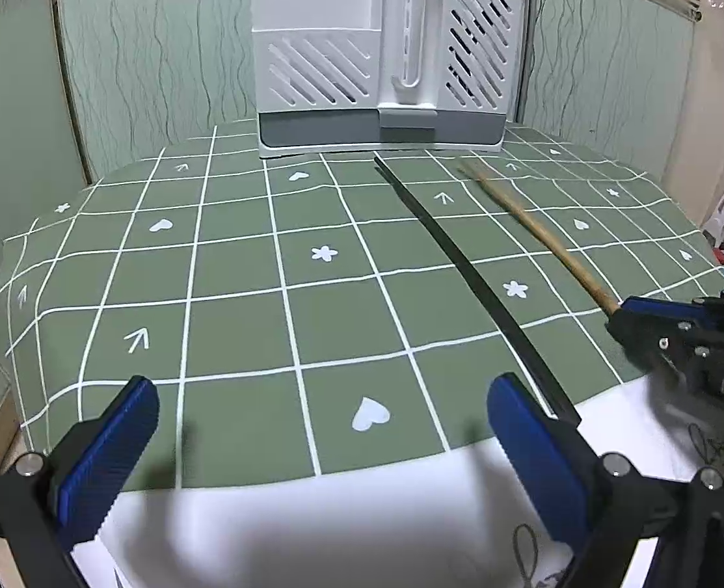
### From this vantage point, how far off is the white slotted utensil holder @ column 380, row 55?
A. 20.2 cm
B. 14.1 cm
C. 28.9 cm
C

### How far into the scene is the green checked cloth @ column 224, row 322, counting from the camera?
A. 183.7 cm
B. 84.3 cm
C. 17.7 cm
D. 38.7 cm
C

### Quick one: depth of the wooden chopstick @ column 536, row 234?
A. 15.4 cm
B. 5.9 cm
C. 9.5 cm
D. 24.9 cm
D

### Say the depth of the spot at column 58, row 318.
A. 16.4 cm
B. 67.8 cm
C. 33.4 cm
D. 8.1 cm
A

### At what distance from the camera does the spot at column 288, row 378 appear?
A. 15.8 cm
B. 27.2 cm
A

### Estimate the camera's range to the spot at column 278, row 557.
A. 47.7 cm
B. 22.2 cm
C. 10.3 cm
C

### In this image, which is closer: the spot at column 129, row 284 or the spot at column 564, row 114?
A. the spot at column 564, row 114
B. the spot at column 129, row 284
B

### the depth at the spot at column 133, row 278?
A. 29.4 cm
B. 19.3 cm
C. 8.4 cm
D. 12.7 cm
B

